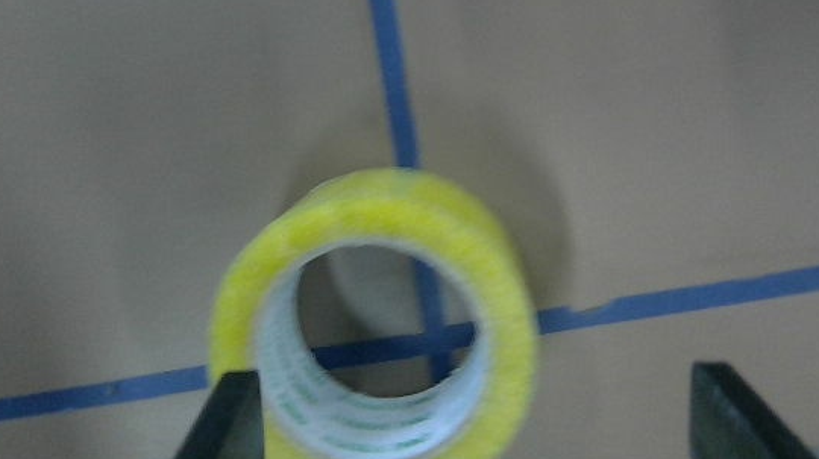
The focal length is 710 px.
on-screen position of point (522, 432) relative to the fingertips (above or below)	below
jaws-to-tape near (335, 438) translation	left 42mm; down 65mm; forward 89mm
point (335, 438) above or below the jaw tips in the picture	below
